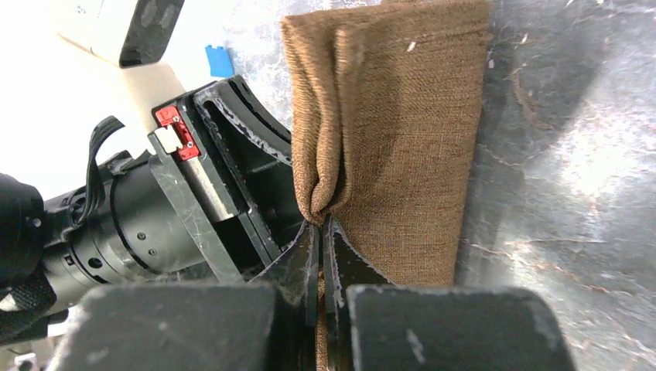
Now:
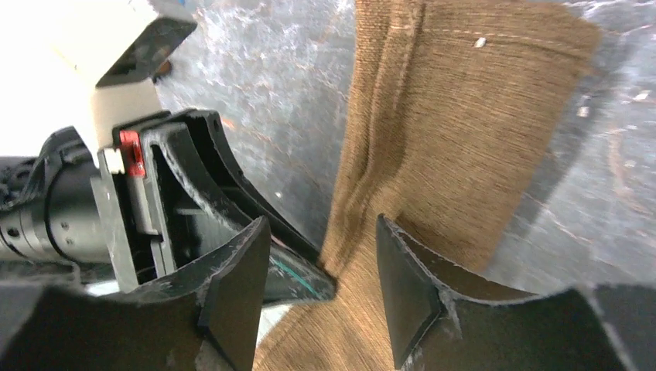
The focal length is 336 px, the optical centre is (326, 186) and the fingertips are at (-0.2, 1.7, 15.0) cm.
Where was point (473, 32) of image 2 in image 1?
[403, 39]
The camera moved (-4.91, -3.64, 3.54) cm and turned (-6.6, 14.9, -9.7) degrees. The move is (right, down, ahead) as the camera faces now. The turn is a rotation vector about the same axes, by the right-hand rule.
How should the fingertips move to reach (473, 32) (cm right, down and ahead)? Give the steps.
In image 1: (403, 39)
Lens distortion: small
Corrected for the turn = (403, 39) rotated by (6.6, -14.9, 9.7) degrees = (344, 5)
Shift in x = 344 - 473 = -129 px
Pixels from centre = 344 - 326 = 18 px
Depth = (focal length * move right - pixels from centre * move ahead) / shift = (336 * (-4.91) - 18 * 3.54) / (-129) = (-1649.76 - 63.72) / (-129) = -1713.48 / (-129) = 13.3 cm
Right of the camera = (x - centre x) * depth / focal length = (473 - 326) * 13.3 / 336 = 5.8 cm
Down from the camera = (y - centre y) * depth / focal length = (32 - 186) * 13.3 / 336 = -6.1 cm
From the fingertips = (right, down, depth) - fingertips = (5.8, -6.1, 13.3) - (-0.2, 1.7, 15.0) = (6.0, -7.8, -1.7) cm
Between the fingers? no
